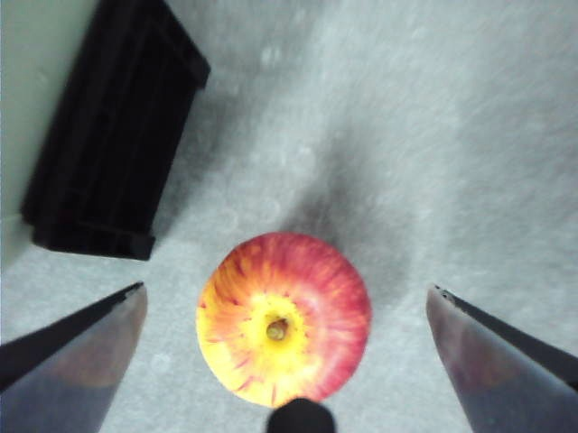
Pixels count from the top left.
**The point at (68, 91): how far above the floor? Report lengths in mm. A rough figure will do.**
About 79 millimeters.

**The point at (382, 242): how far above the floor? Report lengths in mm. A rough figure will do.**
About 0 millimeters.

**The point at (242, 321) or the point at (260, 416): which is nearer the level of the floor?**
The point at (260, 416).

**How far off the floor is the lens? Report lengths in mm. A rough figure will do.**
About 217 millimeters.

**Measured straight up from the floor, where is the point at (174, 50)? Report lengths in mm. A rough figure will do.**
About 39 millimeters.

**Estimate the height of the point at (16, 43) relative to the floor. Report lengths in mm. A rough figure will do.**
About 117 millimeters.

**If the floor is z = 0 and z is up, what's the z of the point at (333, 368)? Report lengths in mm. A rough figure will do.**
About 60 millimeters.

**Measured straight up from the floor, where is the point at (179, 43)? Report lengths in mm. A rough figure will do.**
About 38 millimeters.

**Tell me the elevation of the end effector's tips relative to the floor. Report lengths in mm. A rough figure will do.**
About 82 millimeters.

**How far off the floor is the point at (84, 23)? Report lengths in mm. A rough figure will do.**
About 83 millimeters.

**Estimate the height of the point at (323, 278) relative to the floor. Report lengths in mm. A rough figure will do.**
About 64 millimeters.

